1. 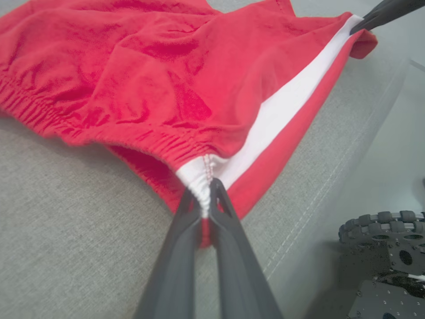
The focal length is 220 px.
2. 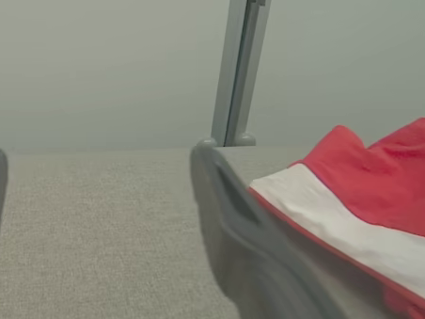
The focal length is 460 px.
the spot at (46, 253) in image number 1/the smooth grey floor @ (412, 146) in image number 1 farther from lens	The smooth grey floor @ (412, 146) in image number 1
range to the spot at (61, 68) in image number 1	5.9 in
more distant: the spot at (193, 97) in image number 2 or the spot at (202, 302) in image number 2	The spot at (193, 97) in image number 2
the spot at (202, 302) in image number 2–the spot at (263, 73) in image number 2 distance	22.6 in
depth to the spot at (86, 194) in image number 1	5.3 in
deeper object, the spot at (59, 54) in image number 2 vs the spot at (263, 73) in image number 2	The spot at (263, 73) in image number 2
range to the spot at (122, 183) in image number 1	5.6 in
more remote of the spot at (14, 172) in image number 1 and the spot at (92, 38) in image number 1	The spot at (92, 38) in image number 1
